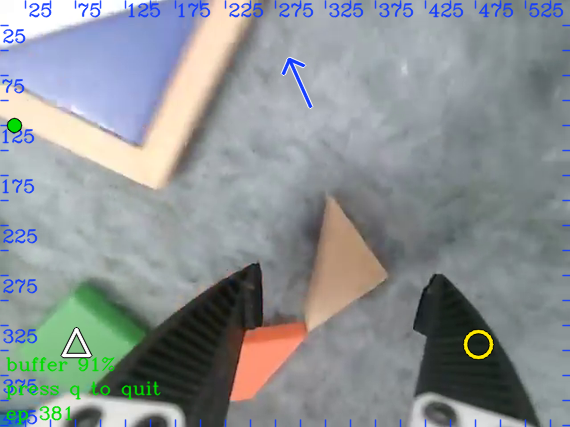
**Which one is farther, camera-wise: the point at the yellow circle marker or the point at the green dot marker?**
That's the point at the green dot marker.

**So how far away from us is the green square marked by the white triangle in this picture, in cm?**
Approximately 13.3 centimeters.

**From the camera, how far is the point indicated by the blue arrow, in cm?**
That's 11.5 centimeters.

